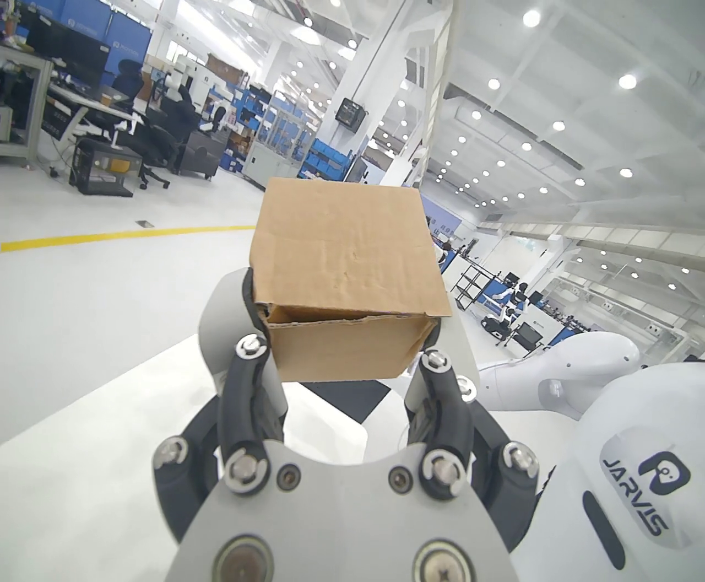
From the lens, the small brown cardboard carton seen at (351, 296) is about 4.0 in away.
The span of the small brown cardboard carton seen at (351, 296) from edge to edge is 3.0 in.
